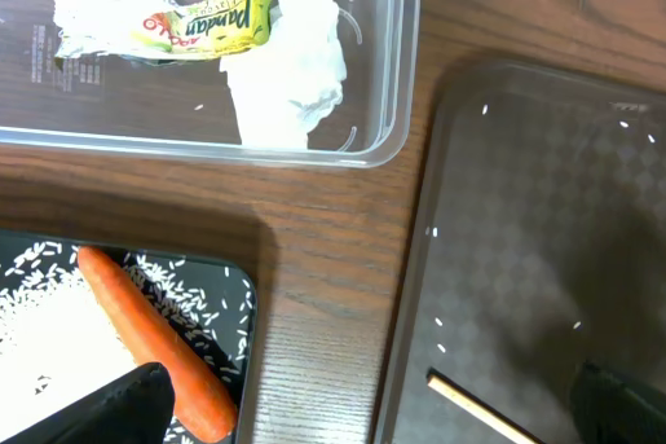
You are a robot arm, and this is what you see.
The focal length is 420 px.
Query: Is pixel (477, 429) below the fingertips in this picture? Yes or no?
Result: Yes
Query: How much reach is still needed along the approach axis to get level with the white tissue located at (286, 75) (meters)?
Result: Approximately 0.192 meters
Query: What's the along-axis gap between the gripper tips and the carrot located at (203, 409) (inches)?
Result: Approximately 4.1 inches
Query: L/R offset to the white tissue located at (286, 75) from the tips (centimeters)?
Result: Left: 5.0 centimeters
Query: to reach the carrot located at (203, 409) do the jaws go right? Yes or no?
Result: No
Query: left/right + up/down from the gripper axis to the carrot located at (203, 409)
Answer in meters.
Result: Left: 0.098 meters, down: 0.129 meters
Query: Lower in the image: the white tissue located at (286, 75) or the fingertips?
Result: The fingertips
